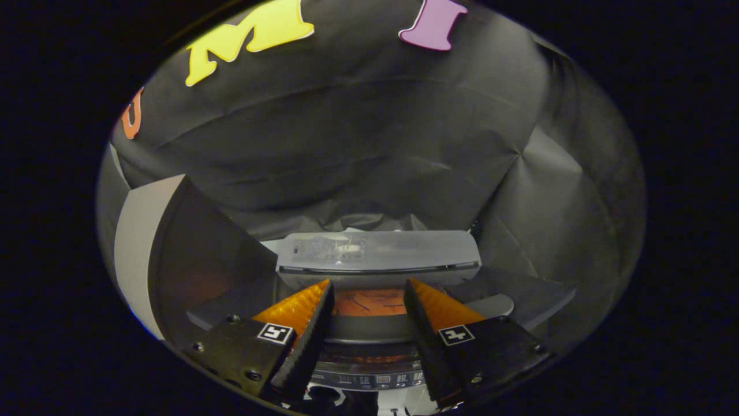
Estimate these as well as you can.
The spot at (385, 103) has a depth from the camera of 38.7cm.
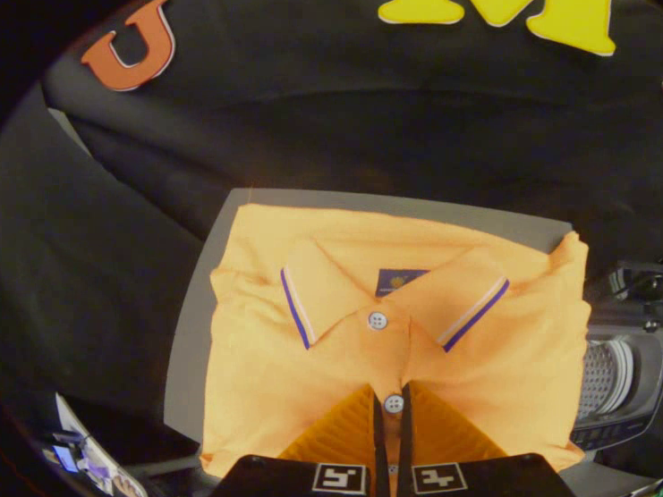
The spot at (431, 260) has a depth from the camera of 18.3cm.
